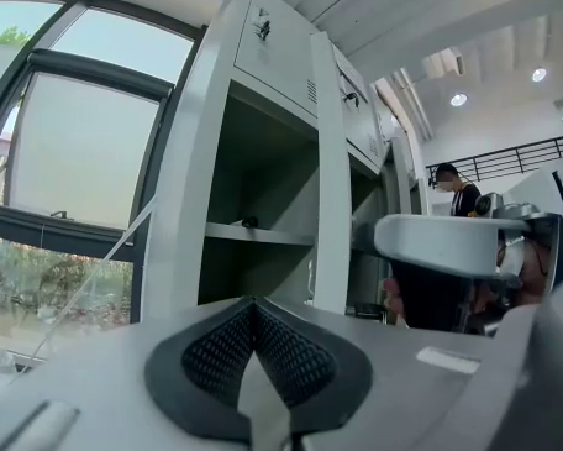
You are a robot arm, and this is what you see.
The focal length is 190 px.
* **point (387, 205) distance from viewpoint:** 47.5 cm
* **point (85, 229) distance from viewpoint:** 55.4 cm
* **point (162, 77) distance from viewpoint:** 78.3 cm
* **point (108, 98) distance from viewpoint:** 60.9 cm
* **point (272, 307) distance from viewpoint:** 10.0 cm
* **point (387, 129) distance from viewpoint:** 74.7 cm
